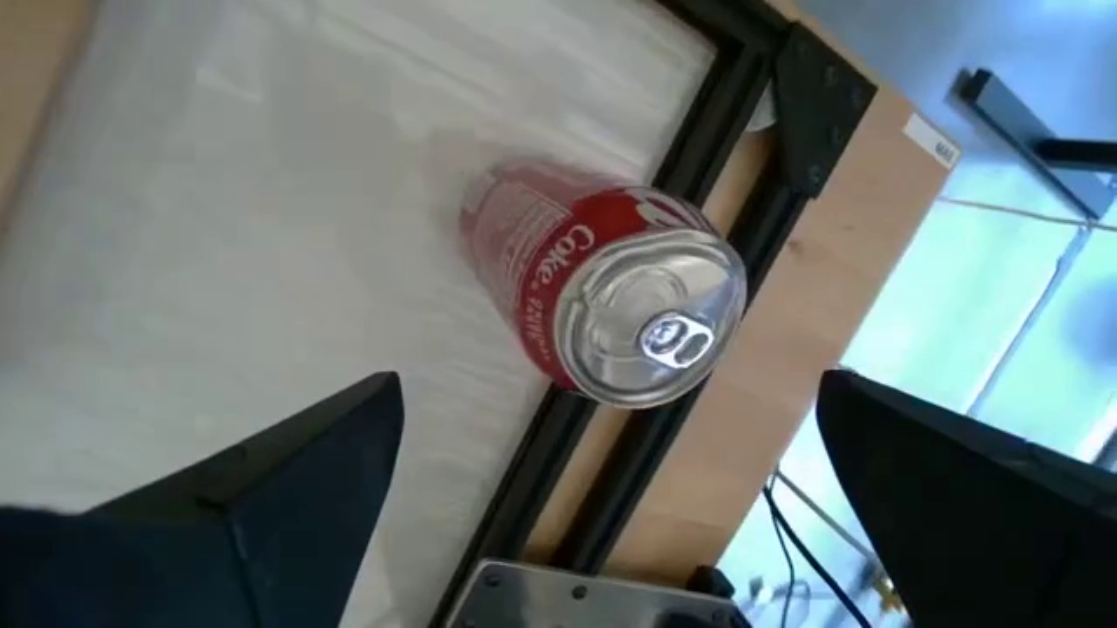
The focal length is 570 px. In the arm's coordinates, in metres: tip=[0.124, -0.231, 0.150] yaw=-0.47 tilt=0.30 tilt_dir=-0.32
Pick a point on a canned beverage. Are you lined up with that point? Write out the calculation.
Canned beverage: pixel (611, 271)
Where the gripper would land: (550, 338)
Gap right in the picture ~ 0.015 m
Gap up in the picture ~ 0.018 m
Picture right, in the arm's axes = (cos(yaw), sin(yaw)) = (cos(-0.47), sin(-0.47)) = (0.892, -0.453)
Picture up, in the arm's axes = (-sin(yaw), cos(yaw)) = (0.453, 0.892)
Move = gap right * picture right + gap up * picture up = 0.015 * (0.892, -0.453) + 0.018 * (0.453, 0.892) = (0.022, 0.009) m
New position = tip + move = (0.124, -0.231) + (0.022, 0.009) = (0.146, -0.222) m
Length of the move = sqrt(0.022**2 + 0.009**2) = 0.024 m
Lined up (within 0.02 m)? 0.024 >= 0.02, so no
